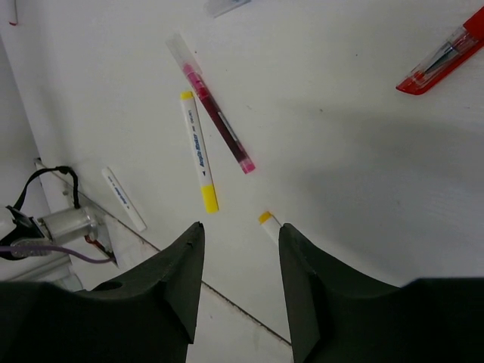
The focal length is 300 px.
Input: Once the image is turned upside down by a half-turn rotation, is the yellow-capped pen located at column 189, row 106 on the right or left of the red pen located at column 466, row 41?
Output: right
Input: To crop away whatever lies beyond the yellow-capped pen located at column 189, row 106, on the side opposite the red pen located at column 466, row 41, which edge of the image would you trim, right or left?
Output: left
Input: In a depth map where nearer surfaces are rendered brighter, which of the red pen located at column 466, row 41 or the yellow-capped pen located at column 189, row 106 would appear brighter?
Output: the red pen
